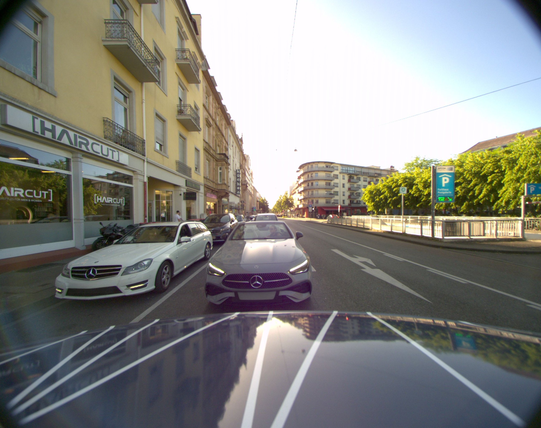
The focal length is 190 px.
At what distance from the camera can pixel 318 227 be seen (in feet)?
71.9

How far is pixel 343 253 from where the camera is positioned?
786cm

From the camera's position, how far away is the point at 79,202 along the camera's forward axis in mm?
6686

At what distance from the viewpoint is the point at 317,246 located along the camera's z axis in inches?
372

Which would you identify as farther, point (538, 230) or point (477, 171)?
point (477, 171)

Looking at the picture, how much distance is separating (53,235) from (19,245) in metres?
0.82

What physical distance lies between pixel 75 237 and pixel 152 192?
23.9 feet

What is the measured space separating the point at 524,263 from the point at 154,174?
16477mm

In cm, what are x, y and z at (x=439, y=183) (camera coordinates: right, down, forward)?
(904, -177, 1025)

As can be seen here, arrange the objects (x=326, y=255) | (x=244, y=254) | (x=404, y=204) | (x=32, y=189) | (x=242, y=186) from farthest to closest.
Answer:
(x=242, y=186), (x=404, y=204), (x=32, y=189), (x=326, y=255), (x=244, y=254)

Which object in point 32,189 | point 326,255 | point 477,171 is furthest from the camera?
point 477,171

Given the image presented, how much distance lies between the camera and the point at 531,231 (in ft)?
47.0

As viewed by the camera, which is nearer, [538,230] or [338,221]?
[538,230]

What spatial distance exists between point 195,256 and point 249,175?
60.2 meters

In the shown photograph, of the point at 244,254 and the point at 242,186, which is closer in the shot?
the point at 244,254

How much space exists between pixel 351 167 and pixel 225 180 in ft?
182

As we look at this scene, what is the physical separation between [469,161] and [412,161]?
98.5 feet

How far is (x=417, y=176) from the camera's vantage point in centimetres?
2532

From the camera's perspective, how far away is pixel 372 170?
70628mm

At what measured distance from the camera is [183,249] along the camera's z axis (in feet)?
16.2

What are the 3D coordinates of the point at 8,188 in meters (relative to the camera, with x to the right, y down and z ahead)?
(-11.96, -1.25, 8.63)

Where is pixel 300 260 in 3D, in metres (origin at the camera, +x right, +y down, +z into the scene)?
(0.52, 0.80, 3.43)

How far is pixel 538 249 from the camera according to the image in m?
7.78
